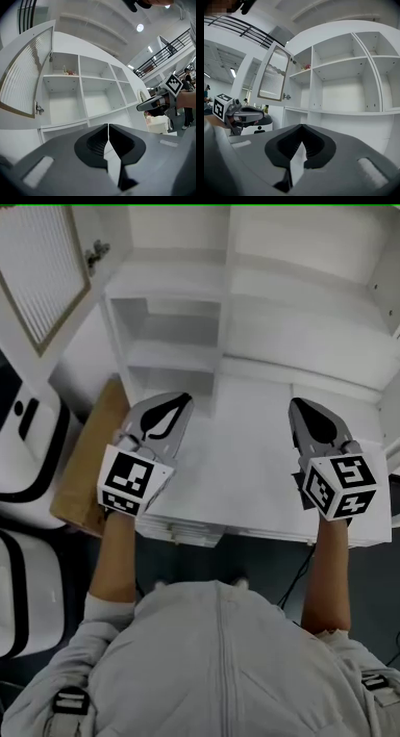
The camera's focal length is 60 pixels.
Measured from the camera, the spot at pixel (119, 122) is 68.8 centimeters away.
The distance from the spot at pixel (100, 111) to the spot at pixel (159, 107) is 55.7 centimeters.
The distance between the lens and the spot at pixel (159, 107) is 13.8 centimeters.
